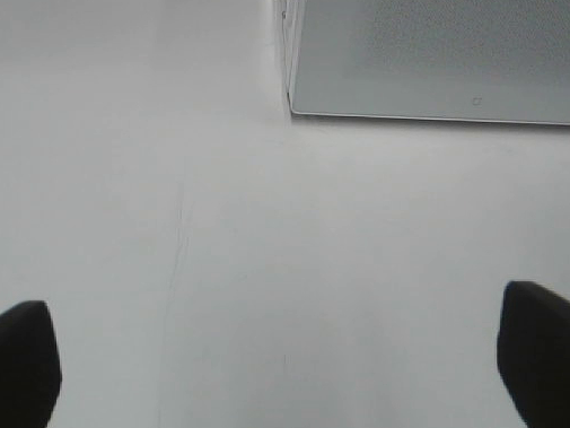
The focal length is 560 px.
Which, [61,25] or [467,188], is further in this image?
[61,25]

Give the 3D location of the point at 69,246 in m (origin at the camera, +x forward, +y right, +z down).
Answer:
(0.436, -0.168, 0.025)

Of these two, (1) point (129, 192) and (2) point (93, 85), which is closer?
(1) point (129, 192)

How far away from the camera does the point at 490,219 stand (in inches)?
19.17

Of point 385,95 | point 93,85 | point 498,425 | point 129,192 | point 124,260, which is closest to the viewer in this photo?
point 498,425

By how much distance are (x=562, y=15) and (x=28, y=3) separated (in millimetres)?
568

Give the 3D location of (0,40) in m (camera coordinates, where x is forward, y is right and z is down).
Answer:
(0.600, -0.308, -0.188)

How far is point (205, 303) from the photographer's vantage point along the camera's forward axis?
0.414 meters

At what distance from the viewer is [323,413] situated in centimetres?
36.8

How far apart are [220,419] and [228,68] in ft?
1.229

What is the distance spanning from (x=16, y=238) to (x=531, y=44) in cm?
45.7

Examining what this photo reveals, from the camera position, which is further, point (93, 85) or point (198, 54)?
point (198, 54)

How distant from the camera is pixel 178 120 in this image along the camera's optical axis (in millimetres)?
539

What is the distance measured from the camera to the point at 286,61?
559 mm

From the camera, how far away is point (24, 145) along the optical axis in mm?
502

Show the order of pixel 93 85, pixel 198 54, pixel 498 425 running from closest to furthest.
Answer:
pixel 498 425 < pixel 93 85 < pixel 198 54

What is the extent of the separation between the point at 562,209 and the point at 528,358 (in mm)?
438

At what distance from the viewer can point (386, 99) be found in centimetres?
52.6

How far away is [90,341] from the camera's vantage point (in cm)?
38.8

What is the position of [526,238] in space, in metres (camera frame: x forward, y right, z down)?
(0.476, 0.204, 0.021)

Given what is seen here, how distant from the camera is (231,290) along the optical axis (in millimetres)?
422

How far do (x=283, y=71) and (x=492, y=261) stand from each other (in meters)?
0.292

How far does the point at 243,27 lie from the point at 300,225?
0.300 meters
